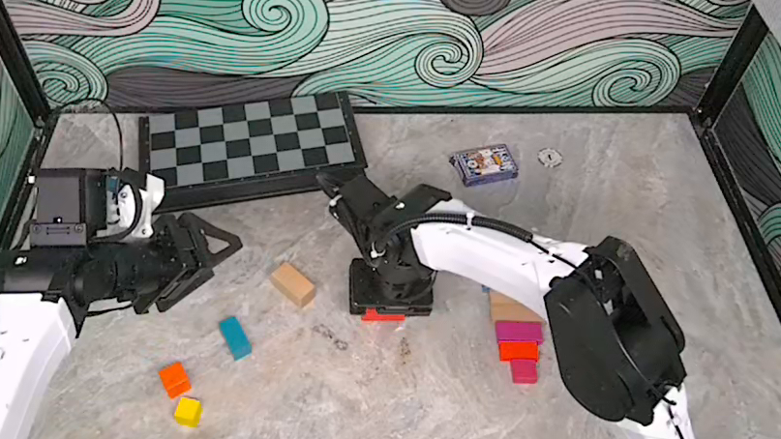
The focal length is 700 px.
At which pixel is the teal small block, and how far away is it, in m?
(239, 343), 0.940 m
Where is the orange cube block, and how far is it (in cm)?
(174, 379), 89.6 cm
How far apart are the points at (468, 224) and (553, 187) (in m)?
0.514
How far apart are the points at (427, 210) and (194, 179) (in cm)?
49.1
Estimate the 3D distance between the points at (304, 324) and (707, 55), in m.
0.815
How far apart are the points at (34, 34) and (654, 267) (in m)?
1.038
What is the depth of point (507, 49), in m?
1.189
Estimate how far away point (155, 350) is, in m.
0.947
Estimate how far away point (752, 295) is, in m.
1.003
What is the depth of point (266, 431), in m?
0.878
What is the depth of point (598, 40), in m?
1.172
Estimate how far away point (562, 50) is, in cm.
119.5
